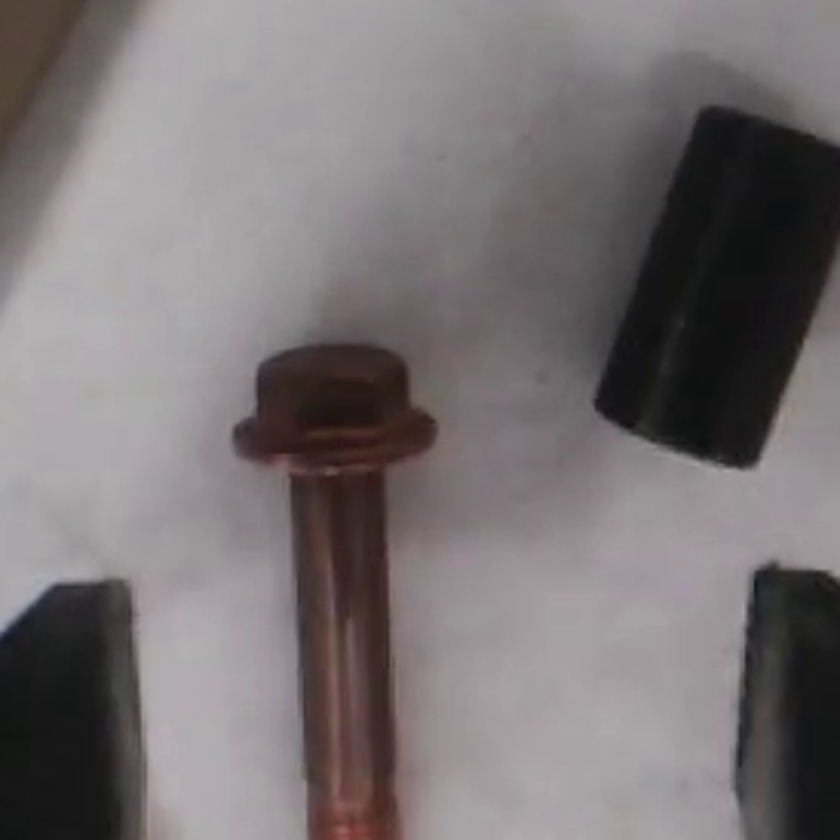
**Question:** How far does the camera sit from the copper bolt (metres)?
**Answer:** roughly 0.148m

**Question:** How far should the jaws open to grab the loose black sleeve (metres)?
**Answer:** roughly 0.017m

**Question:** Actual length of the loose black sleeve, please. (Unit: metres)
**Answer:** roughly 0.032m

